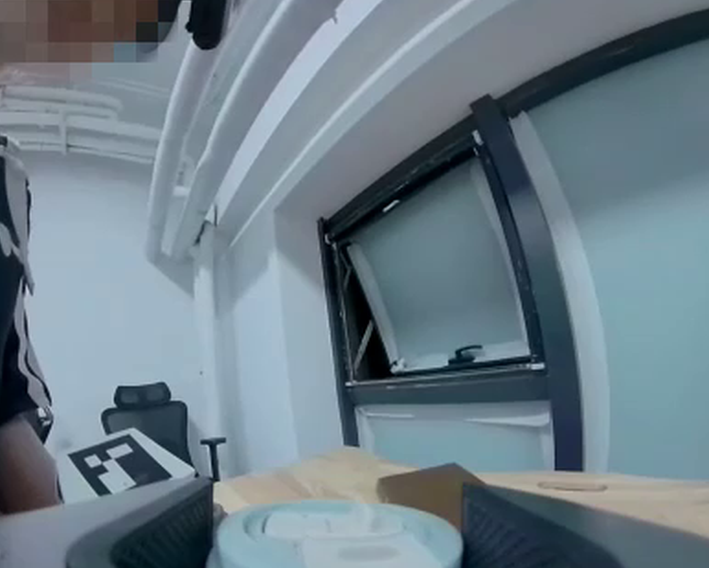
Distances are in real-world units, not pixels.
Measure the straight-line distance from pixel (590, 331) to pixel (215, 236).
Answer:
about 1.97 meters
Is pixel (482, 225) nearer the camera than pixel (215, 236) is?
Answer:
yes
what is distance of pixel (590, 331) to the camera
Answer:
about 0.65 meters
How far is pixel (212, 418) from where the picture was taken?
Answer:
about 1.37 meters
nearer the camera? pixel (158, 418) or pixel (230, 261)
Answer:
pixel (158, 418)
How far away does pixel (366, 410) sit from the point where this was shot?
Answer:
about 1.21 meters
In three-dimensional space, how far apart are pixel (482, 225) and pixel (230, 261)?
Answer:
about 1.57 meters
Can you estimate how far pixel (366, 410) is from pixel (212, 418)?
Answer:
about 0.94 meters
